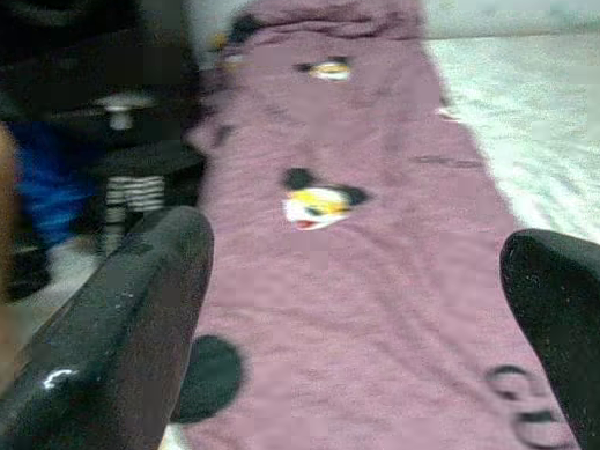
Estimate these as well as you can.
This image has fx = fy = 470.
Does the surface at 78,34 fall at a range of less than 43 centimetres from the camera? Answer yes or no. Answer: no
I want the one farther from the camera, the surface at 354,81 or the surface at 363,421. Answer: the surface at 354,81
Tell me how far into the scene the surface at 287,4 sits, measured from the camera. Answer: The camera is 113 centimetres from the surface at 287,4.
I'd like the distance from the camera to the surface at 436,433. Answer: The surface at 436,433 sits about 39 centimetres away.
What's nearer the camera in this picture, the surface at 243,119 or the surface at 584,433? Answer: The surface at 584,433, it seems.
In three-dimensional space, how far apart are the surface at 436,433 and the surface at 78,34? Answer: It's about 89 centimetres.
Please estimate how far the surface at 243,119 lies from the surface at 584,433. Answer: Approximately 83 centimetres.
